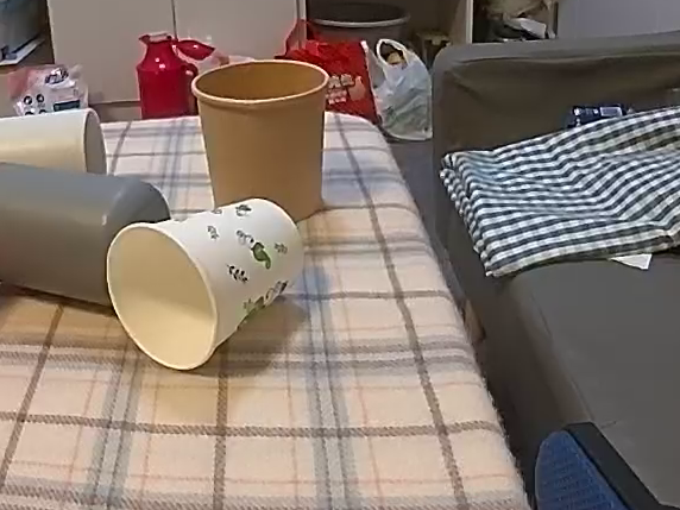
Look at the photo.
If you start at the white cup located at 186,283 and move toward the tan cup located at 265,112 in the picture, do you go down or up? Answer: up
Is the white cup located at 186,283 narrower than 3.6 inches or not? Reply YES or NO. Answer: YES
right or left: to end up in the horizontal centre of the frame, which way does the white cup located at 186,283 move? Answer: right
